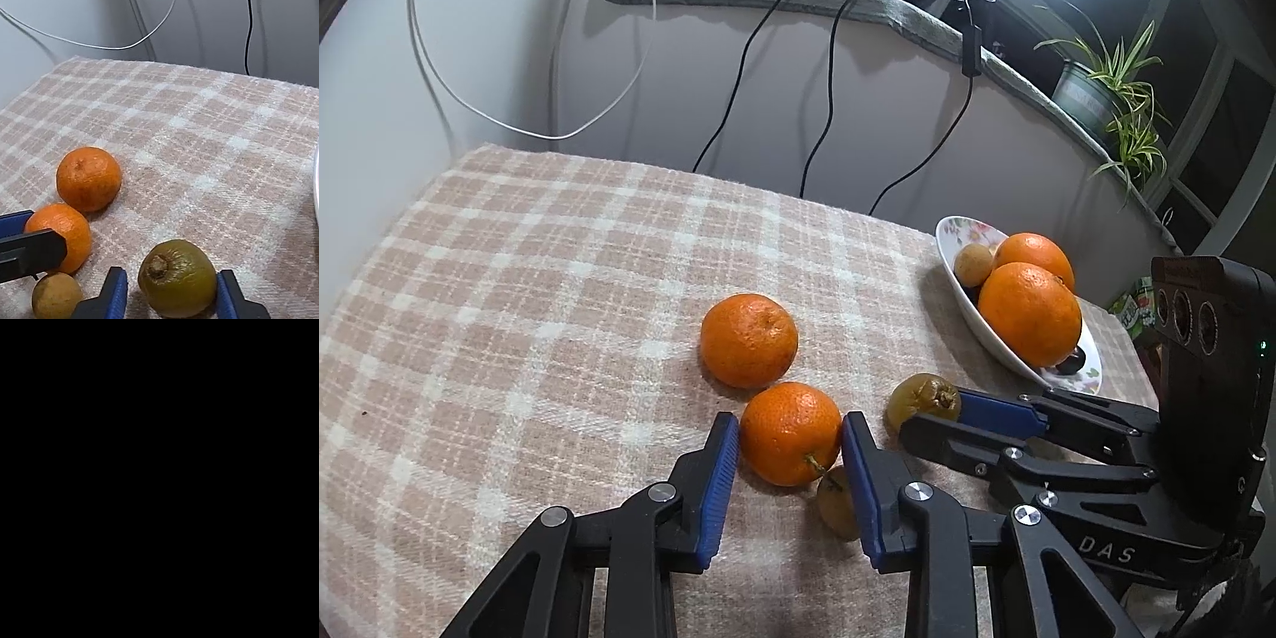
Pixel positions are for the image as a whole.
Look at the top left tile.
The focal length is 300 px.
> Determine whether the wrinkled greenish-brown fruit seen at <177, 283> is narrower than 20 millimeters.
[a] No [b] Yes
[a] No
